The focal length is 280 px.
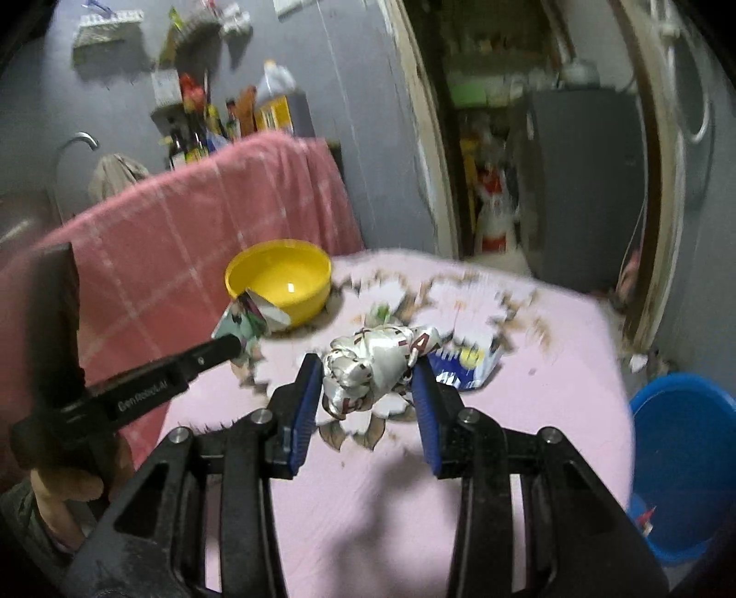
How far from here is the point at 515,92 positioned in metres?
1.31

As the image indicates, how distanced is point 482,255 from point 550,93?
101.9 centimetres

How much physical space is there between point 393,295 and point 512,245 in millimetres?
1428

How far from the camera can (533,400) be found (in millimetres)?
193

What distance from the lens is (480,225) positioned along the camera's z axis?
4.943 ft

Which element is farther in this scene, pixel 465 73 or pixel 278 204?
pixel 465 73

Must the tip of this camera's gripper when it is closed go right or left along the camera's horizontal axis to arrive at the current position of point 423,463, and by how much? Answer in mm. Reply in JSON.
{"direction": "right", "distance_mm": 44}

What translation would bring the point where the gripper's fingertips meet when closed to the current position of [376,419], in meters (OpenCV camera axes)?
(0.011, 0.072, 0.096)

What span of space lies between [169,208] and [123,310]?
14.0 centimetres

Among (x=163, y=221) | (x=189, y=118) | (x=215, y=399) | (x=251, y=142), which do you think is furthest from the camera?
(x=189, y=118)

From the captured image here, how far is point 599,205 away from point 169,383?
123.4cm

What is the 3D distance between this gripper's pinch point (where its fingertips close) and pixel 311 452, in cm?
12.1

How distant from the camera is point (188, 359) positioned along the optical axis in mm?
143

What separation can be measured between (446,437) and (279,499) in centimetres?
16.7

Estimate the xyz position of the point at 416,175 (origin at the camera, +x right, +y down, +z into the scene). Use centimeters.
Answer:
(13.6, -29.3, 66.1)

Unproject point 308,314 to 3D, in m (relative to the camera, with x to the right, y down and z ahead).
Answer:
(-0.066, 0.027, 0.337)

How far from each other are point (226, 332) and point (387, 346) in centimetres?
13.8

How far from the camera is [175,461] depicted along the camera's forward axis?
5.4 cm

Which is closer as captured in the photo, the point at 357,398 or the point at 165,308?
the point at 357,398

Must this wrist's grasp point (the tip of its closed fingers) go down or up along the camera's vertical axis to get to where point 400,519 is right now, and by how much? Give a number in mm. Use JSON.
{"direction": "down", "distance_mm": 114}

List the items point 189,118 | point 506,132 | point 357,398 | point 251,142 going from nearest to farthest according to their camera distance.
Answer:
point 357,398, point 251,142, point 189,118, point 506,132

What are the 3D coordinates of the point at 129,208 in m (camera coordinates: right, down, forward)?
(-0.274, -0.098, 0.236)

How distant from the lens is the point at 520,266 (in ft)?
4.34

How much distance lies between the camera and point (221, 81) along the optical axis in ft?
2.19

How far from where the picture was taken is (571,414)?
0.17 metres

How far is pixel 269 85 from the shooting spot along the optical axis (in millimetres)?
514
